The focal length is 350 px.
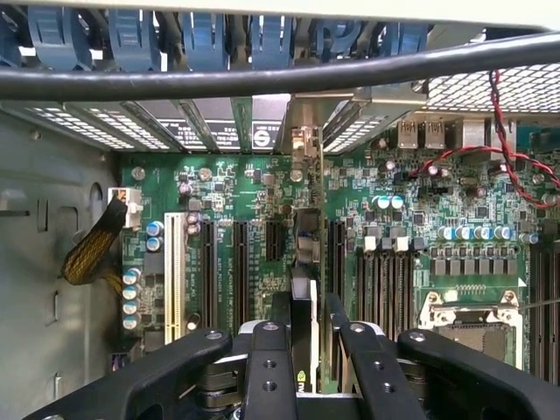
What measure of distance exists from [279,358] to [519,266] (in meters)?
0.222

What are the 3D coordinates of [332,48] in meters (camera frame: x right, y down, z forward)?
(0.017, -0.051, 0.106)

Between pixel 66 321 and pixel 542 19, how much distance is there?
21.1cm

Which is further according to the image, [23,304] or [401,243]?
[401,243]

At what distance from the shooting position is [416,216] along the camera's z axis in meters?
0.230

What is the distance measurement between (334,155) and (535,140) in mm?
139

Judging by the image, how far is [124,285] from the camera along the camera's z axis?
21.2 cm

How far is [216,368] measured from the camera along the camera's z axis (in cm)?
9.7

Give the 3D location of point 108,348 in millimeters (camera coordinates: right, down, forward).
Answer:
(-107, 85, 215)

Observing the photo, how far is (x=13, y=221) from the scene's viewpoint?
13.1cm

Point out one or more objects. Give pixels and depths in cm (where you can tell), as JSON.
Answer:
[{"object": "black cable", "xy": [262, 80]}, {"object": "CPU socket", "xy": [469, 316], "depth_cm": 23.3}, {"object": "gpu", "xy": [305, 250]}]

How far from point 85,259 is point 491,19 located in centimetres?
16.2

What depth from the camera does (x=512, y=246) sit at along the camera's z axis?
0.774 ft

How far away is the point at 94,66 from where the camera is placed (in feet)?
0.346

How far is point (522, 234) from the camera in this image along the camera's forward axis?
23.7cm

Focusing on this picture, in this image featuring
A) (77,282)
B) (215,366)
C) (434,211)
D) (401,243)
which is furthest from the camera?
(434,211)

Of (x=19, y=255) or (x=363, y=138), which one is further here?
(x=363, y=138)

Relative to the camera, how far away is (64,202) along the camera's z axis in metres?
0.166
